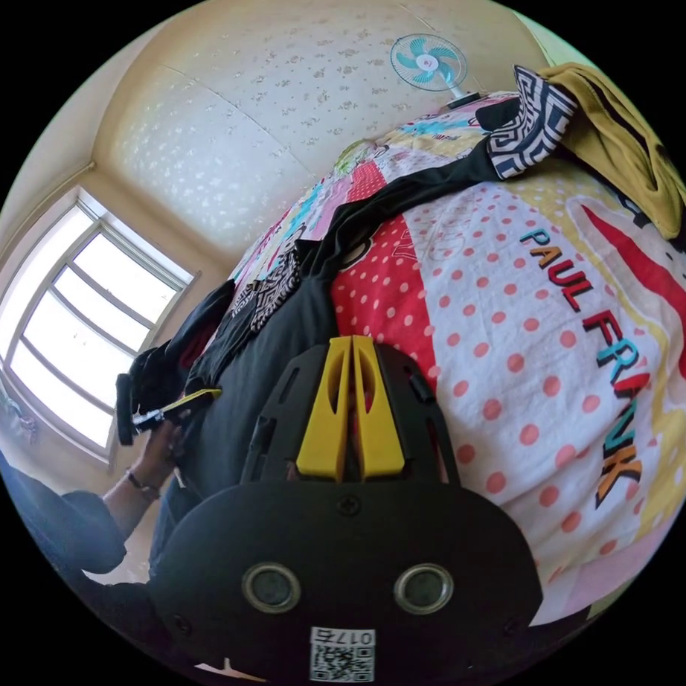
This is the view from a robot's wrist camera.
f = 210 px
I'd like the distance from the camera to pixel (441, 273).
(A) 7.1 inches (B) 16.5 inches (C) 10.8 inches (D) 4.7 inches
D

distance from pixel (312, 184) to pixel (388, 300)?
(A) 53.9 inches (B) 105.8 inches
A

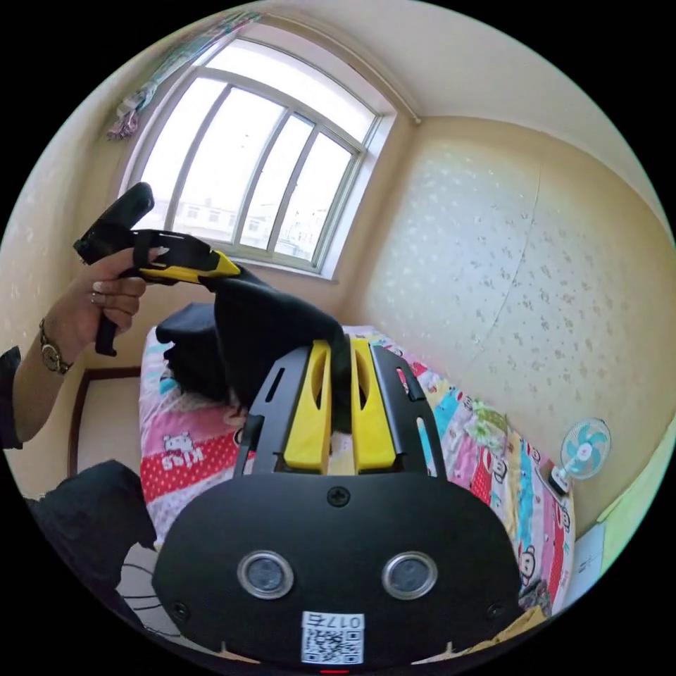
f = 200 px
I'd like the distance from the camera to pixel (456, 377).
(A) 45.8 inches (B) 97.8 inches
A

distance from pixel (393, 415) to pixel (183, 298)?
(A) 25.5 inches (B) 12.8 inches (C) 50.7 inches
C

